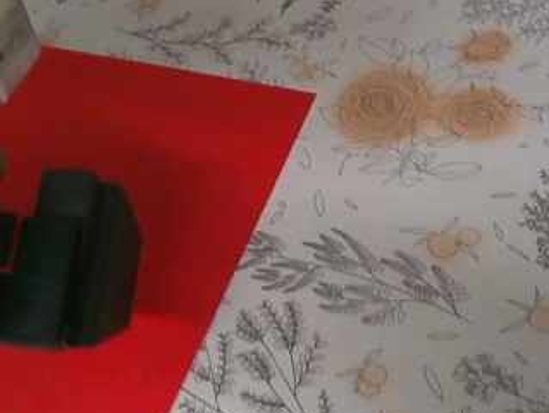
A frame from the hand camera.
Query: Could you estimate how far the spot at pixel x=343, y=36 is from the camera? A rough figure will do.
Result: That's 34 cm.
Query: The spot at pixel x=114, y=159 farther than the spot at pixel x=338, y=334 by? A rough figure will do.
Result: By about 7 cm.
Query: How much distance separates the camera from the spot at pixel x=264, y=331? A rough figure will do.
Result: Maybe 27 cm.
Query: distance from camera to the spot at pixel x=166, y=19? A rough figure will do.
Result: That's 38 cm.
Query: How far back from the lens is the spot at pixel x=382, y=50? A rough figure will do.
Result: Close to 33 cm.
Query: what is distance of the spot at pixel x=491, y=6 to the camera
A rough figure will do.
Result: Approximately 33 cm.
Query: If you stretched a string from the spot at pixel x=114, y=159 straight to the spot at pixel x=264, y=331, how long would it be? A rough figure will do.
Result: About 12 cm apart.
